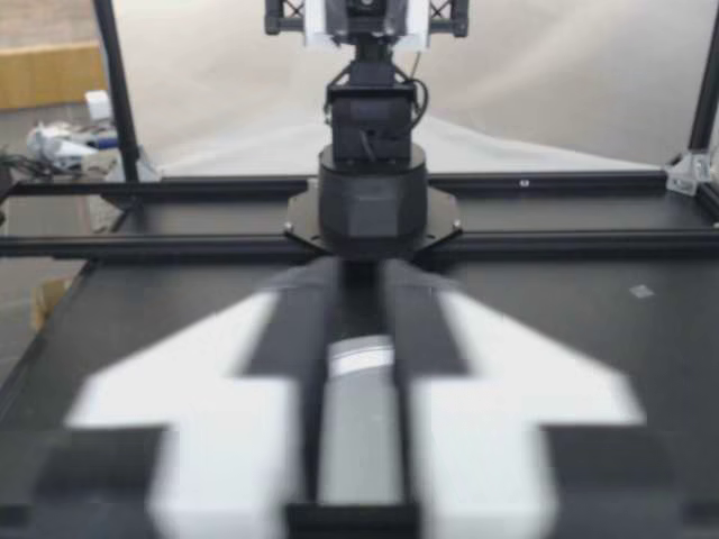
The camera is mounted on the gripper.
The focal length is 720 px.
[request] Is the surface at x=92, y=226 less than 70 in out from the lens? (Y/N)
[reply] Y
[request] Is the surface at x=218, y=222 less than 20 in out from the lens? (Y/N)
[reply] N
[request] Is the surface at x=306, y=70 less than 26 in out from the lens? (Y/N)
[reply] N
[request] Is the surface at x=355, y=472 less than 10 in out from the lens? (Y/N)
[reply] N
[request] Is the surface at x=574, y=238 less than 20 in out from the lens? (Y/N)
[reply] N
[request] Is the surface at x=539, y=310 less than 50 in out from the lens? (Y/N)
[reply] Y
